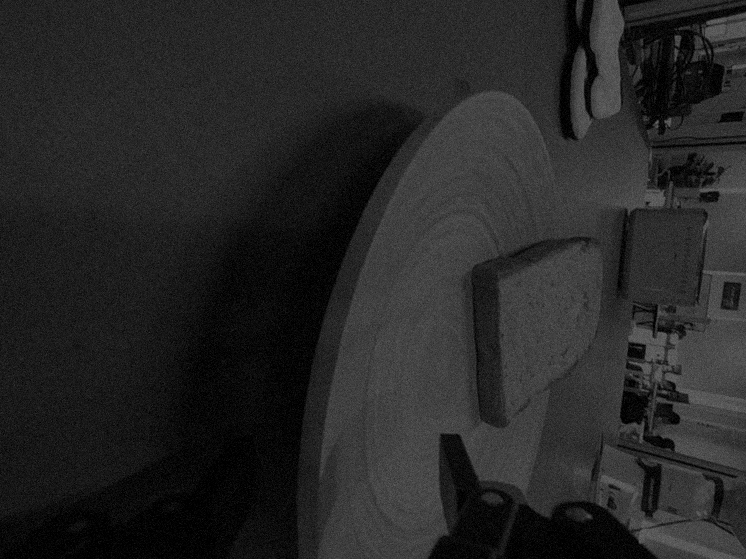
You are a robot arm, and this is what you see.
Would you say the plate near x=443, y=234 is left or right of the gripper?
right
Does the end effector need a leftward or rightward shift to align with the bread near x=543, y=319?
right
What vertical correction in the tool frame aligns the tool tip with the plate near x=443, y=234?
up 3.2 inches
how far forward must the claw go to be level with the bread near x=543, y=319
6.2 inches
